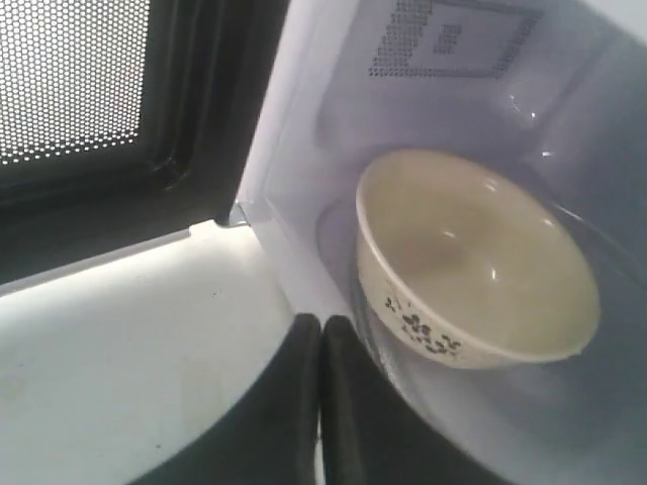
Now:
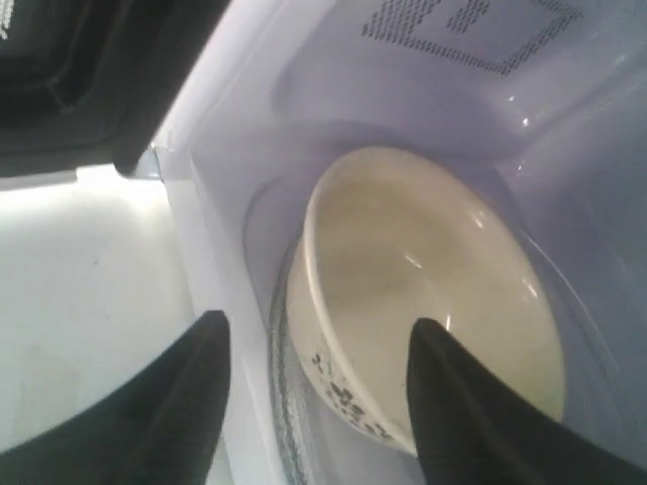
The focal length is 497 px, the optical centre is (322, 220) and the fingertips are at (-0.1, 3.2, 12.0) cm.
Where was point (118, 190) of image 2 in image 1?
[219, 239]
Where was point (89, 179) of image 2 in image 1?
[198, 233]
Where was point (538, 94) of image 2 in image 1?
[531, 87]
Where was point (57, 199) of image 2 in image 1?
[178, 253]
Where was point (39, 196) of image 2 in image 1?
[167, 251]
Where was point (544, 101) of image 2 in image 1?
[538, 92]
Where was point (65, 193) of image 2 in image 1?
[183, 247]
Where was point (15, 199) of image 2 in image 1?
[152, 255]
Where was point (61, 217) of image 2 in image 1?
[184, 263]
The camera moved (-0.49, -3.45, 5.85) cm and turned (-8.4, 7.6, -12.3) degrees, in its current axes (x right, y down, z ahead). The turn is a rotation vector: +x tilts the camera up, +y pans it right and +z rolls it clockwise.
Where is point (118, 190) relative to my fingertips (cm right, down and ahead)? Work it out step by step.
In image 1: (219, 239)
Lens distortion: small
Without the rotation = (219, 239) rotated by (8.4, -7.6, 12.3) degrees = (153, 135)
Parallax in y = 135 − 190 = -55 px
Pixels from centre = 135 − 220 = -85 px
Depth = (focal length × move down − pixels from centre × move ahead) / parallax = (497 × (-3.45) − (-85) × 5.85) / (-55) = (-1714.65 − (-497.25)) / (-55) = -1217.4 / (-55) = 22.1 cm
Right of the camera = (x − centre x) × depth / focal length = (118 − 322) × 22.1 / 497 = -9.1 cm
Down from the camera = (y − centre y) × depth / focal length = (190 − 220) × 22.1 / 497 = -1.3 cm
From the fingertips = (right, down, depth) − fingertips = (-9.1, -1.3, 22.1) − (-0.1, 3.2, 12.0) = (-9.0, -4.5, 10.1) cm
Between the fingers? no
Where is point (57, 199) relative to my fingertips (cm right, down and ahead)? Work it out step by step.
In image 1: (178, 253)
Lens distortion: small
Without the rotation = (178, 253) rotated by (8.4, -7.6, 12.3) degrees = (107, 140)
Parallax in y = 140 − 199 = -59 px
Pixels from centre = 140 − 220 = -80 px
Depth = (focal length × move down − pixels from centre × move ahead) / parallax = (497 × (-3.45) − (-80) × 5.85) / (-59) = (-1714.65 − (-468)) / (-59) = -1246.65 / (-59) = 21.1 cm
Right of the camera = (x − centre x) × depth / focal length = (57 − 322) × 21.1 / 497 = -11.3 cm
Down from the camera = (y − centre y) × depth / focal length = (199 − 220) × 21.1 / 497 = -0.9 cm
From the fingertips = (right, down, depth) − fingertips = (-11.3, -0.9, 21.1) − (-0.1, 3.2, 12.0) = (-11.2, -4.1, 9.1) cm
Between the fingers? no
